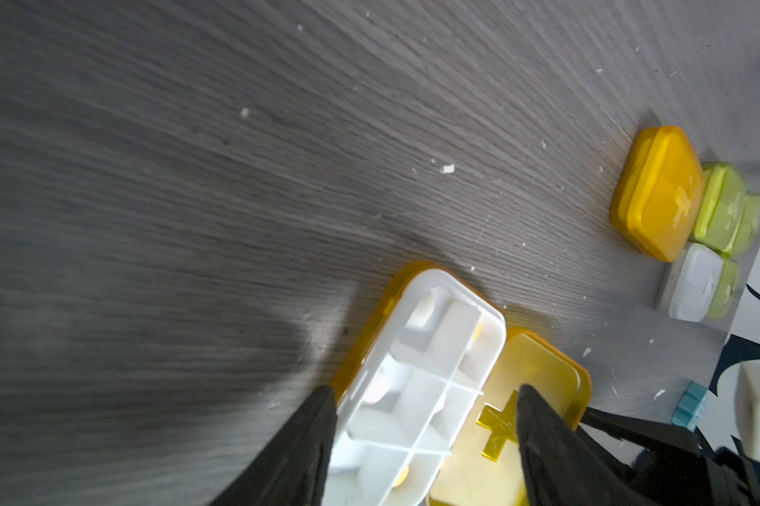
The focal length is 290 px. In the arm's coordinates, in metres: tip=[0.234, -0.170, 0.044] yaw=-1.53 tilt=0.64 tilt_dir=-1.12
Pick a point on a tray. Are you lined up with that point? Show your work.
Tray: at (418, 384)
Where the gripper would land if it went straight down: (388, 370)
Offset right in the picture ≈ 0.012 m
Offset up in the picture ≈ -0.007 m
Picture right, in the arm's axes = (cos(yaw), sin(yaw)) = (cos(-1.53), sin(-1.53)) = (0.041, -0.999)
Picture up, in the arm's axes = (-sin(yaw), cos(yaw)) = (0.999, 0.041)
Move = offset right × picture right + offset up × picture up = 0.012 × (0.041, -0.999) + (-0.007) × (0.999, 0.041) = (-0.007, -0.012) m
New position = tip + move = (0.234, -0.170) + (-0.007, -0.012) = (0.227, -0.182) m
Distance to move = √((-0.007)² + (-0.012)²) = 0.014 m
Lined up (within 0.02 m)? 0.014 < 0.02, so yes
